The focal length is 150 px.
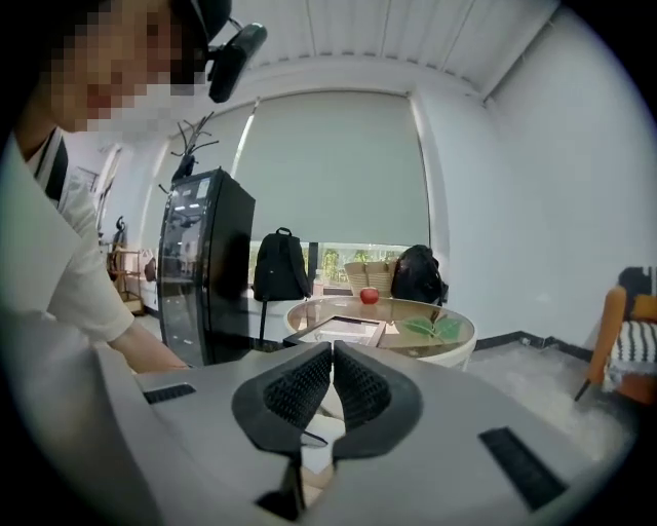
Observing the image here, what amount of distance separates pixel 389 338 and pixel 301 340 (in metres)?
0.179

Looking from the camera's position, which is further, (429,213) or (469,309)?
(429,213)

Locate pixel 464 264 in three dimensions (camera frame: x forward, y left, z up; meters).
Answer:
(0.881, -0.902, 0.007)

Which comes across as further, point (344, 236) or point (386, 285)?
point (344, 236)

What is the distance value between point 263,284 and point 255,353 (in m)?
0.510

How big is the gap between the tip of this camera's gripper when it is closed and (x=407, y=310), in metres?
0.586

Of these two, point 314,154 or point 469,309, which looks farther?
point 314,154

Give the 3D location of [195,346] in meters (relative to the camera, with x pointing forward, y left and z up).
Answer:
(0.569, 0.675, -0.400)

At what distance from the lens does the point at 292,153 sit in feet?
3.981

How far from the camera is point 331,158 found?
3.898 feet

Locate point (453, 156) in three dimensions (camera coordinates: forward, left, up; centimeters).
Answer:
(90.5, -96.1, 86.9)

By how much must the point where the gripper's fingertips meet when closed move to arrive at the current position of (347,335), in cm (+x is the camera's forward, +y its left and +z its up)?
(20.0, -3.8, -9.2)

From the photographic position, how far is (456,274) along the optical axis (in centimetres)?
88.3

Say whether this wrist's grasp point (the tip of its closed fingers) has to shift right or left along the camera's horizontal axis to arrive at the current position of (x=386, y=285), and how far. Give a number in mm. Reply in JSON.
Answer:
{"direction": "right", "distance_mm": 360}

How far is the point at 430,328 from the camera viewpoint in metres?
0.304

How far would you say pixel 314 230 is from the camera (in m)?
1.176

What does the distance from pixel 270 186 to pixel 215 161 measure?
86.6 cm

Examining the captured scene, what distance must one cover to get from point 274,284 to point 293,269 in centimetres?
15.8

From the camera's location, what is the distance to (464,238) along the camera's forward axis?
2.905ft

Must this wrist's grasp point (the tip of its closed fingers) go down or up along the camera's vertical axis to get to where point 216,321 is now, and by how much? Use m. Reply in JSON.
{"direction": "down", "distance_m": 0.227}

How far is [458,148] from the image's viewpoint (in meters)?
0.903

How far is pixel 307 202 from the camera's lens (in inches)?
46.74

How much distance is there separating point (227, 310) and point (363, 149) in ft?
5.223

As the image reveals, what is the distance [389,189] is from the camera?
1150mm

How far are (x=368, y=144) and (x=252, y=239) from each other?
1318mm
